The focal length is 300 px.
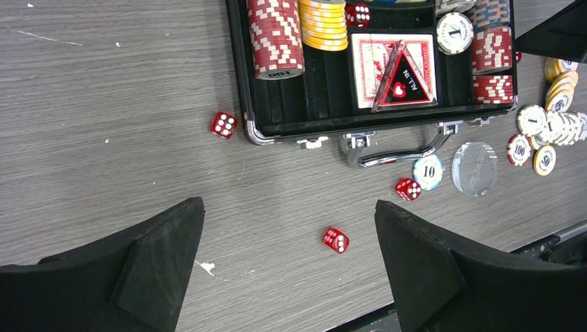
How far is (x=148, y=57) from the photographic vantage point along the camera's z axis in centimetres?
23.1

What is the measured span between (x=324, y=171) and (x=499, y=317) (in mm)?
228

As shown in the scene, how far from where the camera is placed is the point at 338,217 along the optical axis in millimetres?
294

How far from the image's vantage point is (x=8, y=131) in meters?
0.20

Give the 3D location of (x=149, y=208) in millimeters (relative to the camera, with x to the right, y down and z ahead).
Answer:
(-115, 33, 236)

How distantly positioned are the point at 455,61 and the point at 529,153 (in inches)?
6.95

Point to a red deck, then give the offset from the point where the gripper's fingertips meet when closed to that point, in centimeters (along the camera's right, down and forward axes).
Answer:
[367, 65], offset (6.9, -10.9, 11.7)

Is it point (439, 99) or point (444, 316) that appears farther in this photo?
point (439, 99)

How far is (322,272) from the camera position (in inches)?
11.46

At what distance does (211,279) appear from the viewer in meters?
0.26

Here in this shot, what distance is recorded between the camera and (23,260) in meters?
0.21

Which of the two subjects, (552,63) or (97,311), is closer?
(97,311)

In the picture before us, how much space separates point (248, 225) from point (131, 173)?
0.10 m

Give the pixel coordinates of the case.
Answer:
[325, 114]

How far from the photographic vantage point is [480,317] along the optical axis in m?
0.07

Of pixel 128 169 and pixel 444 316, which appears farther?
pixel 128 169

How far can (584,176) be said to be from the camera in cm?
42.6

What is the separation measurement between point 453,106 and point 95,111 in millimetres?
325

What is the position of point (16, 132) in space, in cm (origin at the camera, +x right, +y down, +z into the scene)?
(-19.3, -2.4, 20.6)
